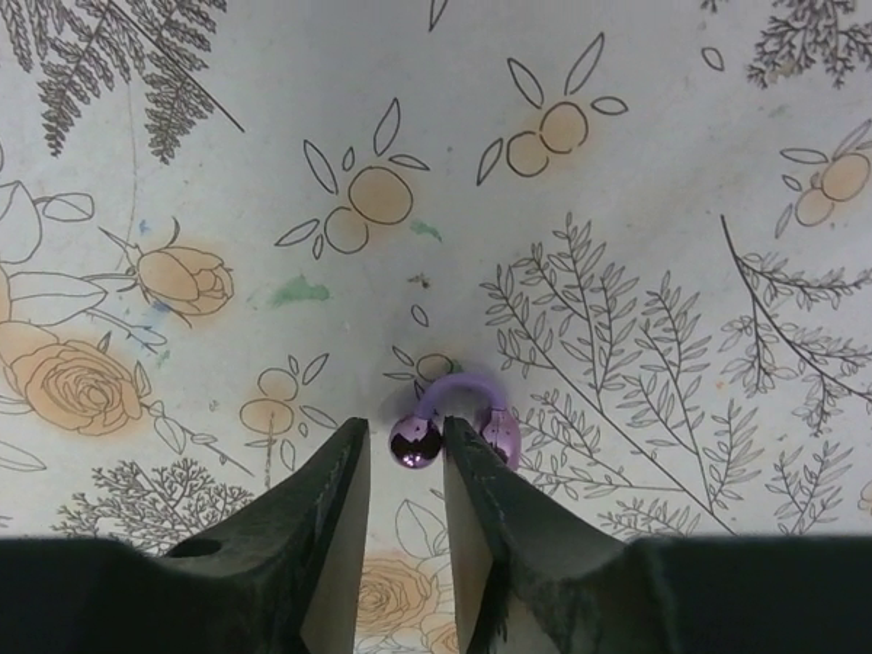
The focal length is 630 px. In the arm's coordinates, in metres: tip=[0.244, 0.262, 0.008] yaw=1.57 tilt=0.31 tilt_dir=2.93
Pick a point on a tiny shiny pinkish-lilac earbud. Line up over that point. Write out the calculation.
Tiny shiny pinkish-lilac earbud: at (417, 442)
Spot straight below the gripper: (404, 426)
Gap right in the picture ≈ 0.003 m
Gap up in the picture ≈ -0.004 m
Picture right, in the arm's axes = (cos(yaw), sin(yaw)) = (cos(1.57), sin(1.57)) = (0.001, 1.000)
Picture up, in the arm's axes = (-sin(yaw), cos(yaw)) = (-1.000, 0.001)
Move = gap right · picture right + gap up · picture up = 0.003 · (0.001, 1.000) + (-0.004) · (-1.000, 0.001) = (0.004, 0.003) m
Goal = tip + move = (0.244, 0.262) + (0.004, 0.003) = (0.248, 0.265) m
Length of the move = √(0.004² + 0.003²) = 0.005 m
Lined up before moving (within 0.02 m)? 0.005 < 0.02, so yes
